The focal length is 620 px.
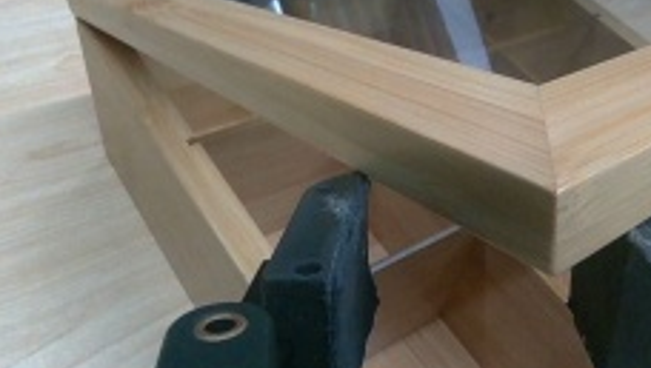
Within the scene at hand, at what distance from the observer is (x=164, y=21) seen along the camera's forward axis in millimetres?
183

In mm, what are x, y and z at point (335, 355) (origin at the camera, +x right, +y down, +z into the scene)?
(1, 21, 76)

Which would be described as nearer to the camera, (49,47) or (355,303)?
(355,303)

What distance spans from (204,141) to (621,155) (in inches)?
6.27

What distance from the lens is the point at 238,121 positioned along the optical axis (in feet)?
0.714

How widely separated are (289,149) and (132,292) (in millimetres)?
85

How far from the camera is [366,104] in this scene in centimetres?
9.7

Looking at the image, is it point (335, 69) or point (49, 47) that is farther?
point (49, 47)

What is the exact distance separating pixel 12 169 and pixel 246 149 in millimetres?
125

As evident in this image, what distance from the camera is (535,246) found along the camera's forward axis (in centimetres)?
7.4

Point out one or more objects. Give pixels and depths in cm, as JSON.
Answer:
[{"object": "lid", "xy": [384, 106], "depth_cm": 9.5}]

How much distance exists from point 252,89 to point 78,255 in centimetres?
15.9

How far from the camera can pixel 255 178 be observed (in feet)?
0.785

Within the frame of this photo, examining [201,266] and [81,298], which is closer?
[201,266]

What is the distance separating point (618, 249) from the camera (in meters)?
0.079

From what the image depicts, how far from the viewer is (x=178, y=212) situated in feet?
0.717

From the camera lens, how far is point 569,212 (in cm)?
7.0

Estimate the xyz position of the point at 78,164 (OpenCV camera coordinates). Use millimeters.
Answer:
(-109, -9, 297)
